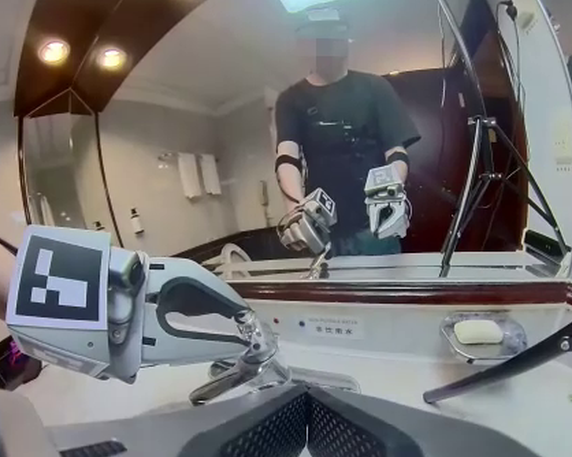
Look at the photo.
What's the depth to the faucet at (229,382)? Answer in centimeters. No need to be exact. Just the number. 19
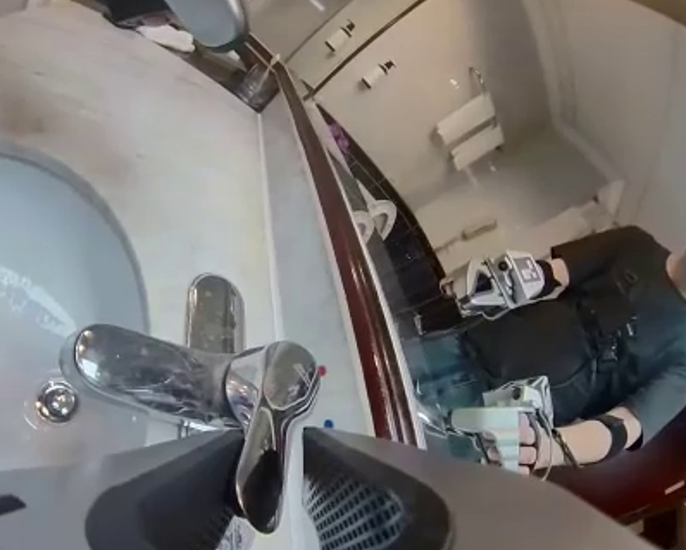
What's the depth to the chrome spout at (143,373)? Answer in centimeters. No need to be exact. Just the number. 9
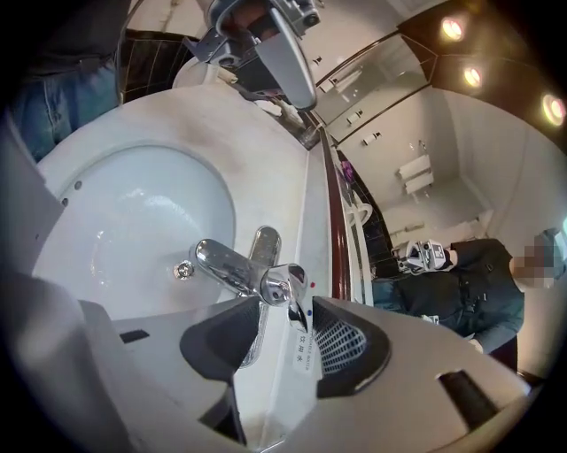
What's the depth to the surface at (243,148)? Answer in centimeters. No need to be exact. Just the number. 35
